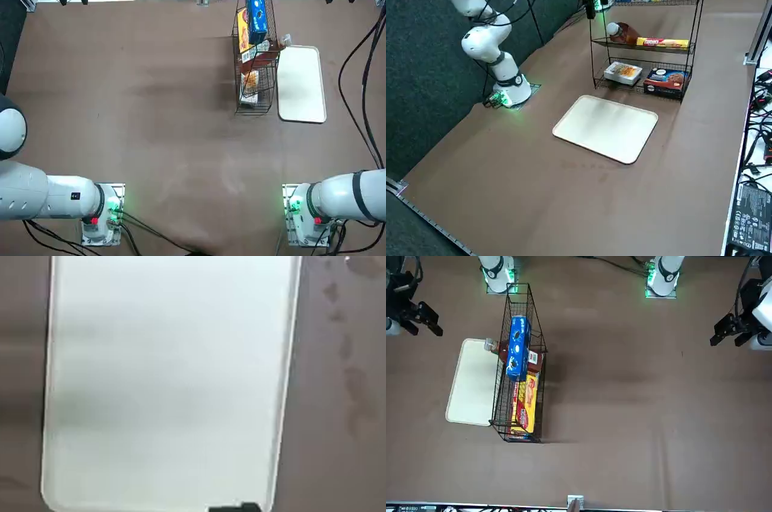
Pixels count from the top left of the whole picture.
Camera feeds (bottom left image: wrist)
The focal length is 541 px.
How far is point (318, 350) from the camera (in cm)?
60.7
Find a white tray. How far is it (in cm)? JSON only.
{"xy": [162, 350], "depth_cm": 60.5}
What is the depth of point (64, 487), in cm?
62.9
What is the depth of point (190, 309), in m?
0.599
